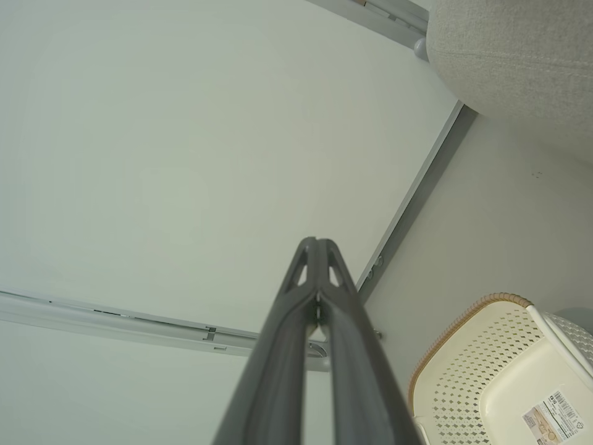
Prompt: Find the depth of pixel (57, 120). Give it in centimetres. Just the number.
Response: 69.0

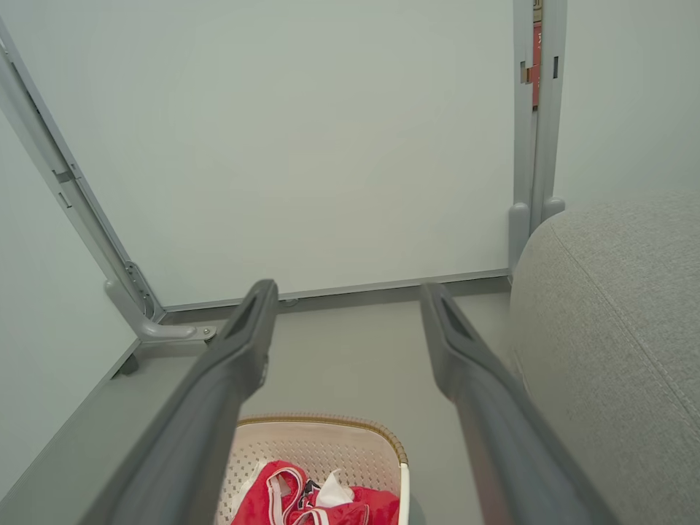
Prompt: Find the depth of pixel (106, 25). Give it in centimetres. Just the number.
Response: 64.8

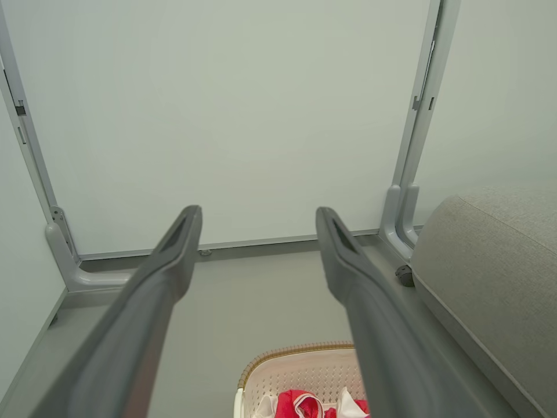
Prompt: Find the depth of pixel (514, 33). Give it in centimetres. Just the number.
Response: 77.1

